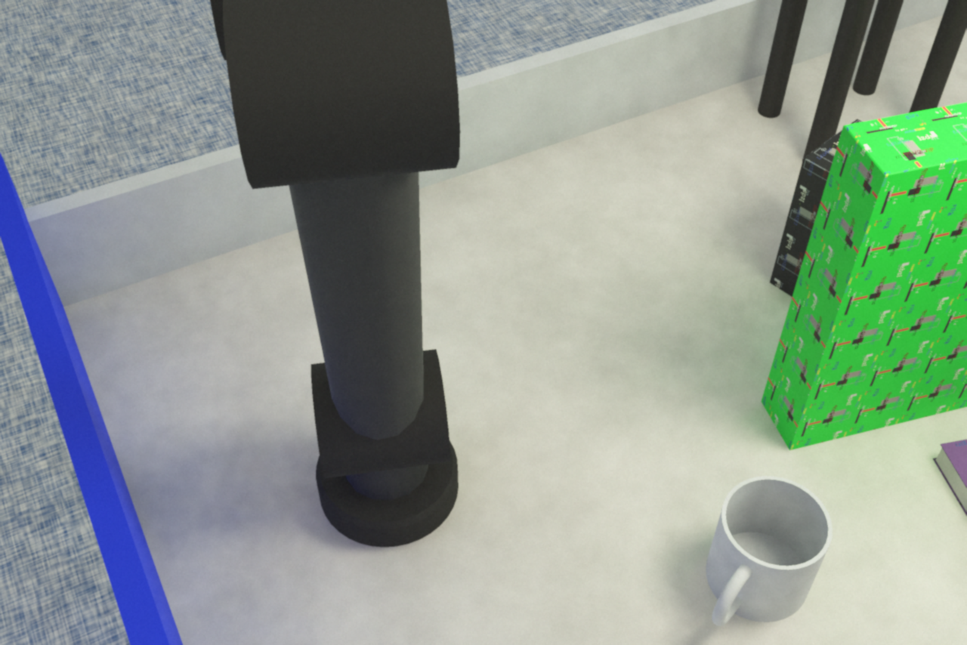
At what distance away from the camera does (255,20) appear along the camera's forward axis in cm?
46.7

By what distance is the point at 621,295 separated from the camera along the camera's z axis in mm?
1079

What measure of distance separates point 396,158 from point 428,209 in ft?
2.20

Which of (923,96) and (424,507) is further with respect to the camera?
(923,96)

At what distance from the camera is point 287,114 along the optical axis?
1.537 feet

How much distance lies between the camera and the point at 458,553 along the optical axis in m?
0.88

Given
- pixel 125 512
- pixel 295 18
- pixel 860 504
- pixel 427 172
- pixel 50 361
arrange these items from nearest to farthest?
1. pixel 295 18
2. pixel 125 512
3. pixel 50 361
4. pixel 860 504
5. pixel 427 172

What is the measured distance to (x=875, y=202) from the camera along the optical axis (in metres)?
0.74

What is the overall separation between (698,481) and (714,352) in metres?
0.15

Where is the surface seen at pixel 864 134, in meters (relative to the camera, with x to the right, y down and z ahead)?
(0.263, -0.129, 0.752)

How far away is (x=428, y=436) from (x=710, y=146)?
0.59 metres

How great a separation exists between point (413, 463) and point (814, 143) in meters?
0.62

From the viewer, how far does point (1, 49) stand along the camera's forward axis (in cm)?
250.8

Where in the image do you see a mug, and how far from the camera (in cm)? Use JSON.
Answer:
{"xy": [771, 537], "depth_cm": 88.8}

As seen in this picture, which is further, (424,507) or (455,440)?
(455,440)

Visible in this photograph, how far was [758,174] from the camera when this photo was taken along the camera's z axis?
1204 mm

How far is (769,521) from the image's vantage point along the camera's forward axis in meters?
0.88

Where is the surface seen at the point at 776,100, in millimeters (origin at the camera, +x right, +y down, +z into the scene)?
(338, -255, 1256)
